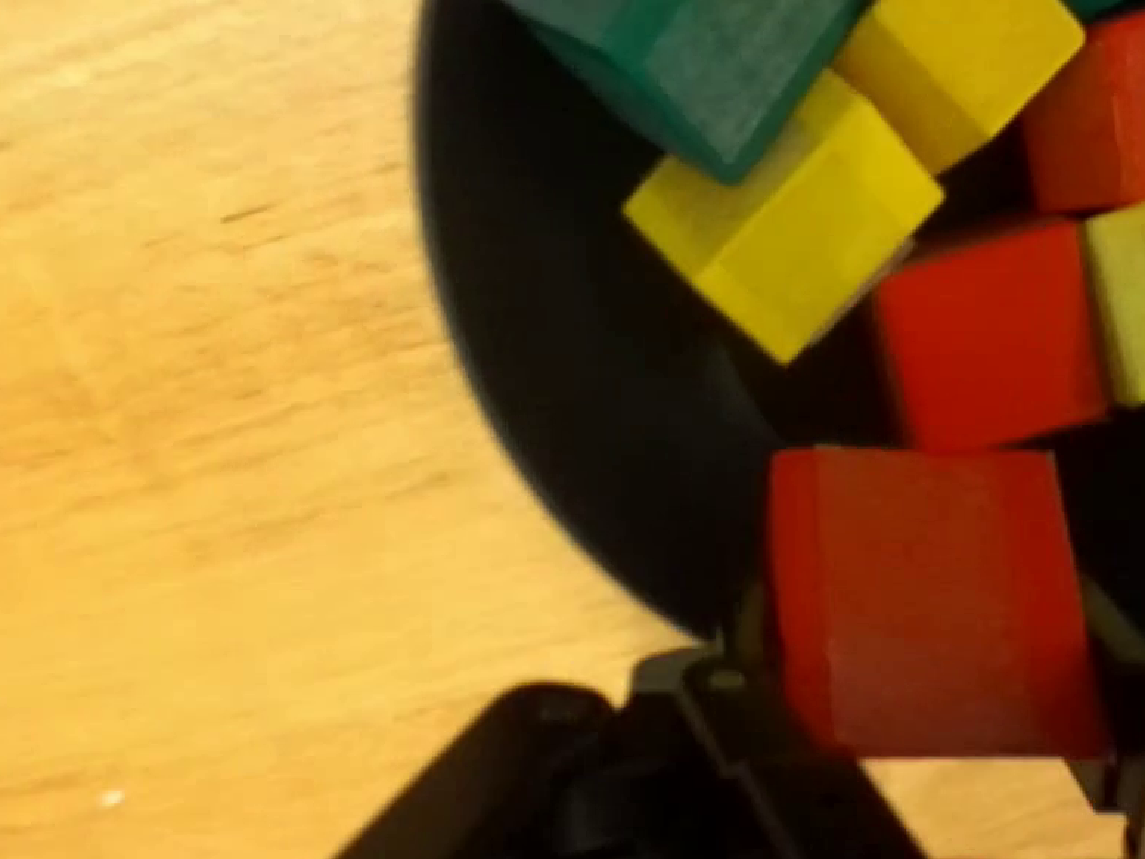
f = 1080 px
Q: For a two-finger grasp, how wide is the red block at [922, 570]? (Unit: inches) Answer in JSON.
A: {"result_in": 1.6}
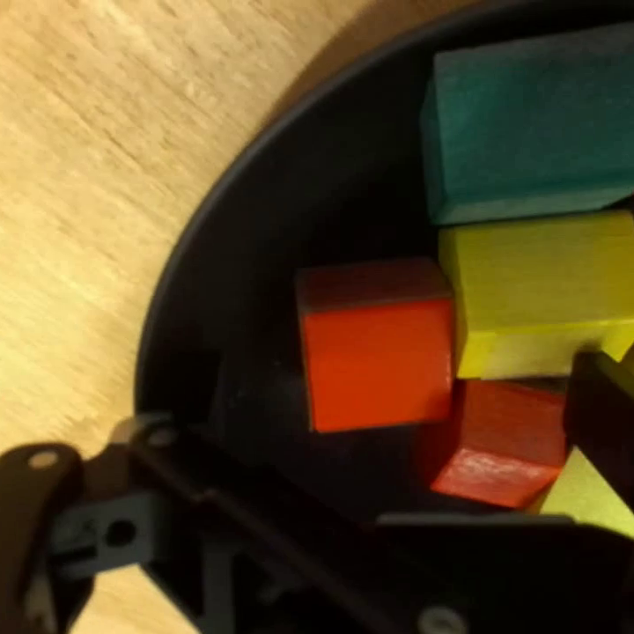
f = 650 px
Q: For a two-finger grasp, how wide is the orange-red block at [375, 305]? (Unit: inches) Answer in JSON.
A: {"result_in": 1.4}
